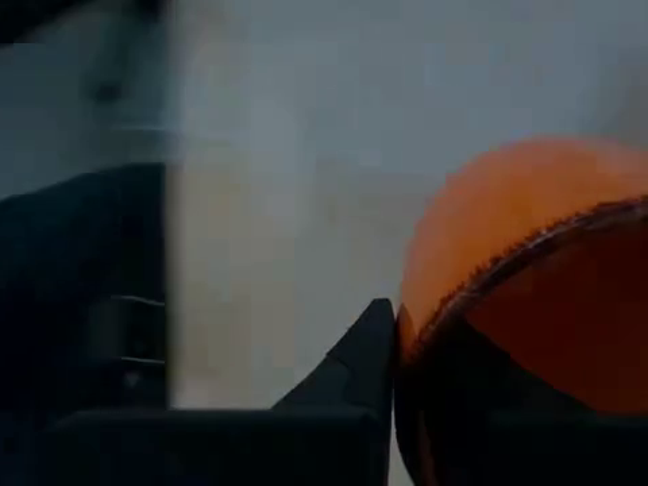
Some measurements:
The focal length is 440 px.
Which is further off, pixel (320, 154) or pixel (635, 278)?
pixel (320, 154)

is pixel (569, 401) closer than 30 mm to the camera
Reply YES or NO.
NO

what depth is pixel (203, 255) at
around 363 mm

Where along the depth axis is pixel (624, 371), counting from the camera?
around 109 mm

